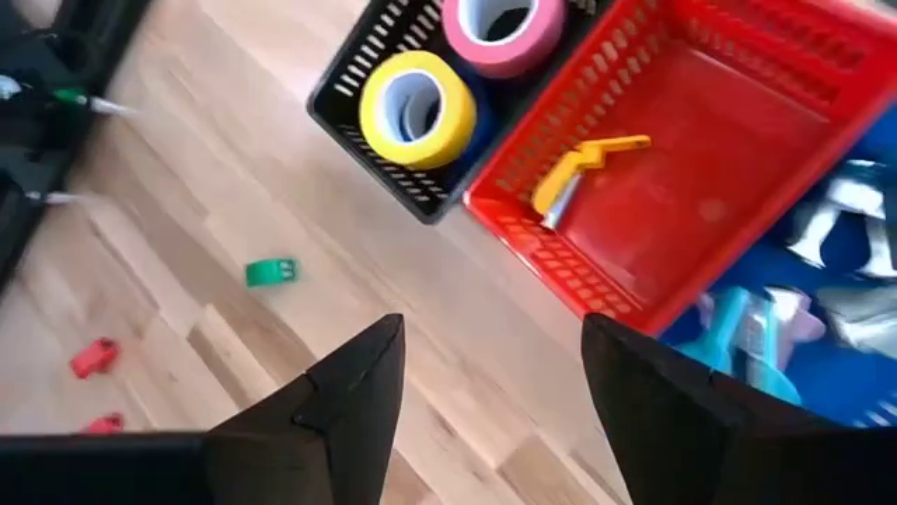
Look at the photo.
From the lens, the red basket at 701,211 is about 9 inches away.
The picture puts the blue basket at 827,300 at a depth of 8 inches.
From the viewpoint of this photo, the yellow tape roll is 11 inches away.
Edge to edge, the yellow tape roll spans 3 inches.
